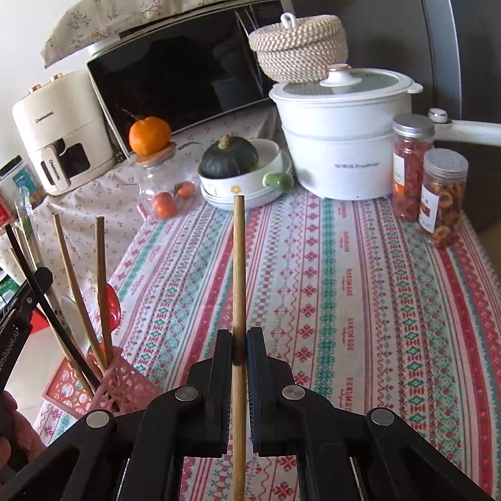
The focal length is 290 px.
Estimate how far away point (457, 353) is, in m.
0.219
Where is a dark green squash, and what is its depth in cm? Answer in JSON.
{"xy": [232, 157], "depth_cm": 46.1}
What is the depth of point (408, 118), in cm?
29.4
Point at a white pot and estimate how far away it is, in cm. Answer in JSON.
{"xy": [333, 169], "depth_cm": 39.7}
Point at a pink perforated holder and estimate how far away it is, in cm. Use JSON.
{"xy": [123, 392], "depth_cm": 22.6}
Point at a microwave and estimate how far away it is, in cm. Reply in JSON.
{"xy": [190, 68], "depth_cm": 52.1}
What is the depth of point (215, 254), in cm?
44.4
